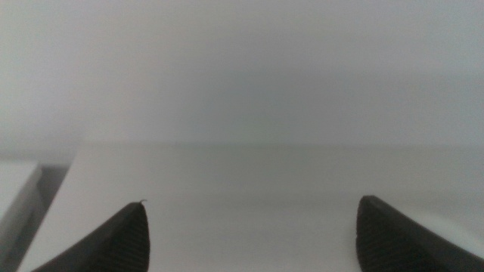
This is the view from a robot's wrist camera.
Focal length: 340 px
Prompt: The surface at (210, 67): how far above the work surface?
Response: Its height is 17.6 cm.

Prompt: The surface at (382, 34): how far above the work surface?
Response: It's 24.3 cm up.

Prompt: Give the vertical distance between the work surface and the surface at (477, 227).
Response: Its height is 0.0 cm.

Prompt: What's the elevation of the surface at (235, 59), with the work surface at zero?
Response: Its height is 19.1 cm.

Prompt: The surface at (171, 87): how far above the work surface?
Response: It's 13.5 cm up.

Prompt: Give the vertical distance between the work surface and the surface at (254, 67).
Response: Its height is 17.9 cm.

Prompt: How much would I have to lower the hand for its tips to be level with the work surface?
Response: The tips are 30.6 cm up.

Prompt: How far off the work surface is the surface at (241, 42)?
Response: It's 22.1 cm up.

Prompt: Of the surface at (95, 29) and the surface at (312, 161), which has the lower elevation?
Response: The surface at (312, 161) is lower.

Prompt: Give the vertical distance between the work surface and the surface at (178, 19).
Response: It's 25.2 cm up.

